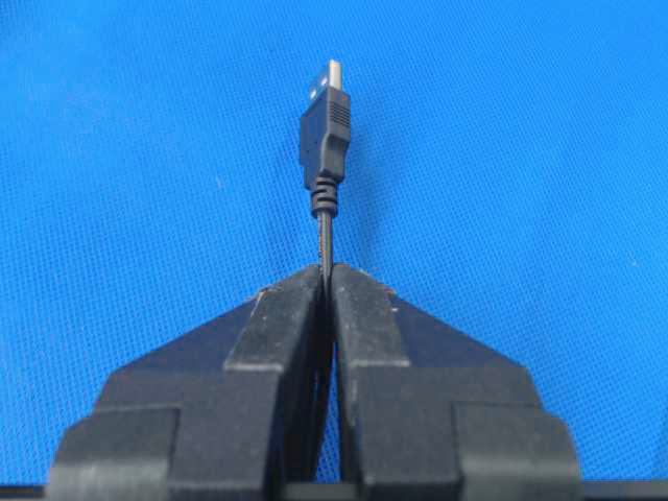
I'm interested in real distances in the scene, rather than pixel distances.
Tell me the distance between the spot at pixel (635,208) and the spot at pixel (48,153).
0.171 m
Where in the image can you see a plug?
(326,129)
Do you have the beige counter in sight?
no
